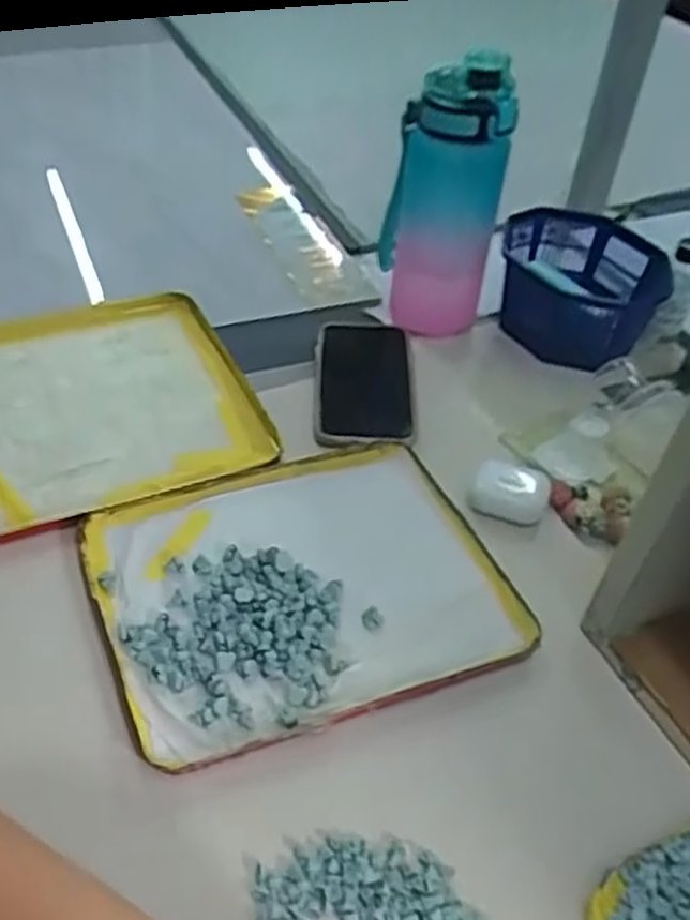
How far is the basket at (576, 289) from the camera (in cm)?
74.9
